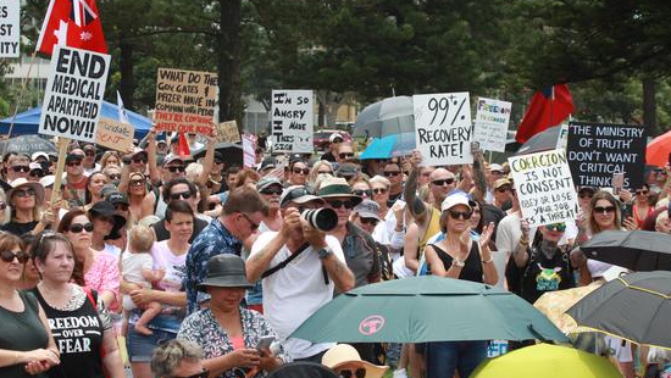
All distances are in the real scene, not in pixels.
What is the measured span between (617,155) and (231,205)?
919 cm

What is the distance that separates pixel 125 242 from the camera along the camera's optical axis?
15.8 metres

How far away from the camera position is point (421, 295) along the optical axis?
1070 centimetres

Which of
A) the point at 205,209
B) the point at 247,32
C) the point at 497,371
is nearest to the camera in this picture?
the point at 497,371

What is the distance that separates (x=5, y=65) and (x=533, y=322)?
227 feet

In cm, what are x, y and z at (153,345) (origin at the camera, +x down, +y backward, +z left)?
(101, -1367, 118)

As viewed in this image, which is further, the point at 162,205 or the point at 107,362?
the point at 162,205

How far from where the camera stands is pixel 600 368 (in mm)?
10862

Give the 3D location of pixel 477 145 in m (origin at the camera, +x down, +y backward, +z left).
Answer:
(-0.44, -21.47, -1.44)

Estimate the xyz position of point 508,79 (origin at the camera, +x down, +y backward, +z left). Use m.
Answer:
(-2.51, -48.82, -3.97)

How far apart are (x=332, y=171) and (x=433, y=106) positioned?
5.47 ft

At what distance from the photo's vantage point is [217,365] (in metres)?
9.96

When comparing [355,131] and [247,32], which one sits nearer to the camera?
[355,131]

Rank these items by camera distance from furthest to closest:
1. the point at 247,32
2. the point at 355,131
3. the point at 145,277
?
the point at 247,32 > the point at 355,131 > the point at 145,277

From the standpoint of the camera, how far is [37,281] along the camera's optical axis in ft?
38.4

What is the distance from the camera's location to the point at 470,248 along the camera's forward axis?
14502 millimetres

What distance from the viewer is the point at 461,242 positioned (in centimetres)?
1447

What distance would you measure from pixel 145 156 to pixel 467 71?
4601 cm

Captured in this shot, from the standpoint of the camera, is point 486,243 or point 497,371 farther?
point 486,243

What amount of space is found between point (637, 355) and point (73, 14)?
6.70 meters

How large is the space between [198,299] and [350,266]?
2372 millimetres

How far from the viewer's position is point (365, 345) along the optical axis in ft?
41.9

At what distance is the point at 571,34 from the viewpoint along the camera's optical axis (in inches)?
1553
